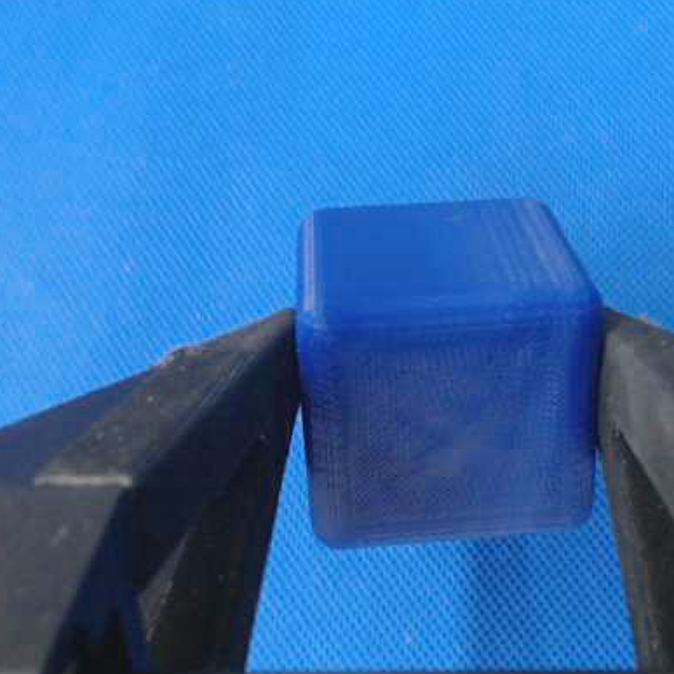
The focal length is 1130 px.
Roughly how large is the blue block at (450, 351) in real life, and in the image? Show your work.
Actual size ≈ 4.6 cm
Opposite edges: (440, 204), (464, 536)
Apparent size = √((464 − 440)² + (536 − 204)²) = 333 px
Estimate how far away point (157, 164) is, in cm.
22.2
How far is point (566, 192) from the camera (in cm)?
22.0
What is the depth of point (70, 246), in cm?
21.7
